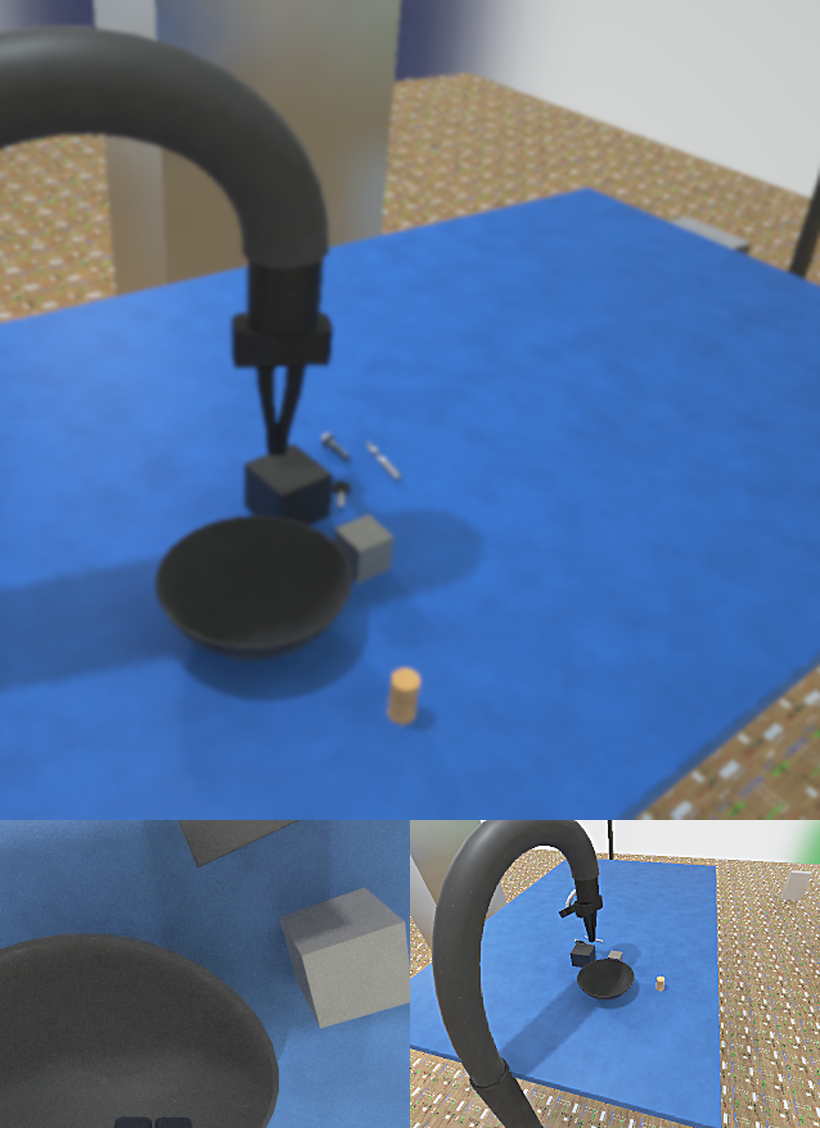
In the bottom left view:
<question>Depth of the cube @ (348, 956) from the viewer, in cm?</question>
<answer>around 19.8 centimeters</answer>
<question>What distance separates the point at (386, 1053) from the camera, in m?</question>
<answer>around 0.288 meters</answer>
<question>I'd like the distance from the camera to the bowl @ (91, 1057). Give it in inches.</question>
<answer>around 10.5 inches</answer>
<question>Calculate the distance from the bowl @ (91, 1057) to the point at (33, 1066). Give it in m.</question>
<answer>around 0.038 meters</answer>
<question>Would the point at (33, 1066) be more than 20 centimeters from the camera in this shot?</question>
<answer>yes</answer>
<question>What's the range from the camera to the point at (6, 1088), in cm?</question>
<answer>around 24.9 centimeters</answer>
